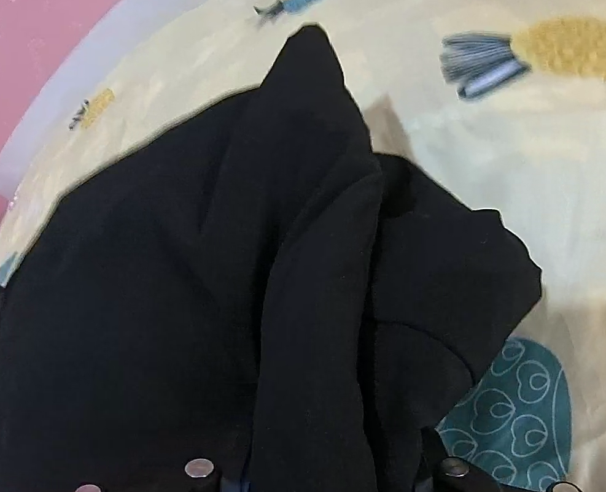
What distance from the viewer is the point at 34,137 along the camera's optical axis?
0.850 meters

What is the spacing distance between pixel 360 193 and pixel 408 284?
3.5cm

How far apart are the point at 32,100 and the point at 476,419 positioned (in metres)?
1.115

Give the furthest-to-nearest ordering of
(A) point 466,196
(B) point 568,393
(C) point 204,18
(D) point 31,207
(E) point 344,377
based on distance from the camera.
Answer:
(D) point 31,207 → (C) point 204,18 → (A) point 466,196 → (B) point 568,393 → (E) point 344,377

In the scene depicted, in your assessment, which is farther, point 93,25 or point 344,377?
point 93,25

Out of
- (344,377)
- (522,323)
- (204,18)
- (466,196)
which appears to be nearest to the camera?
(344,377)

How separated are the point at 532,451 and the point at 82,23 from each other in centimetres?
99.8

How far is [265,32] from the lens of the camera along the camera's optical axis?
47.2cm

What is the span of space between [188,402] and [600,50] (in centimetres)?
34.7

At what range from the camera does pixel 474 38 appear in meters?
0.257

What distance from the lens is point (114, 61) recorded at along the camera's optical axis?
0.745 meters

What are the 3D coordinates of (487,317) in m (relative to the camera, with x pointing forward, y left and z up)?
(0.109, -0.059, -0.021)

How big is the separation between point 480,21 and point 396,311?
0.304 metres

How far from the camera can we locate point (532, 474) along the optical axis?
4.04 inches

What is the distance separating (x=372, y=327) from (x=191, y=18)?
780mm

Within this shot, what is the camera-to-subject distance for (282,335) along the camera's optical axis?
0.102 metres

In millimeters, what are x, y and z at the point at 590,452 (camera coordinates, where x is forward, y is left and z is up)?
(94, -107, -72)

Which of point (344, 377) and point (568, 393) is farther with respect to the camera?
point (568, 393)

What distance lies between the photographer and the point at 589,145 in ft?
0.525

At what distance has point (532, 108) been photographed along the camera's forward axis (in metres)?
0.192

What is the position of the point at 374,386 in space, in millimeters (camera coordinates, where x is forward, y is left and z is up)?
(97, -19, -38)

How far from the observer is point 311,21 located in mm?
422
